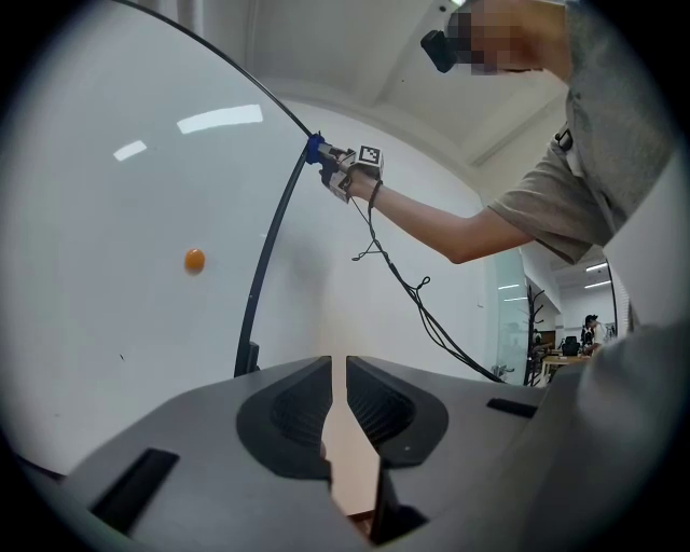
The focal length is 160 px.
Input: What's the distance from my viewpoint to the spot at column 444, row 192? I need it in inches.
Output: ~42.4 in
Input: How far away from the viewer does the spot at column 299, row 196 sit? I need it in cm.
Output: ~65.7 cm
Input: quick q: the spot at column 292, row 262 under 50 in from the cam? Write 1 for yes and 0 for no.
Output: 1
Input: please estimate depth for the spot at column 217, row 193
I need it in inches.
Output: ~21.1 in
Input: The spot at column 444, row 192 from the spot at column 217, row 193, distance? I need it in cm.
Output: ~145.9 cm
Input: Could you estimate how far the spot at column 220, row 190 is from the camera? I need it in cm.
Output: ~54.4 cm
